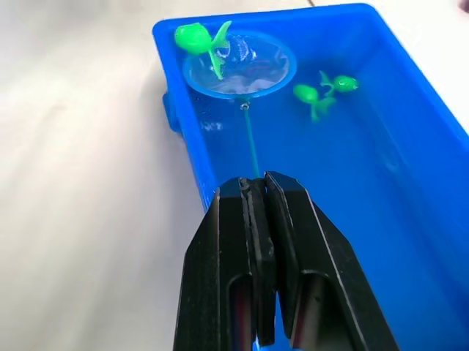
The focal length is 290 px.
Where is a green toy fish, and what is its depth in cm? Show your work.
Pixel: (303, 91)
Edges: (294, 87), (326, 111)
Apparent size = sqrt((326 - 294)**2 + (111 - 87)**2) = 40 px
Physical size ~ 3.5 cm
Distance = focal length * physical size / apparent size = 290 * 3.5 / 40 = 25.4 cm
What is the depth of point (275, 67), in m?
0.198
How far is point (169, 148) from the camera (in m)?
0.211
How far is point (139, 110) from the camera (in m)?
0.226
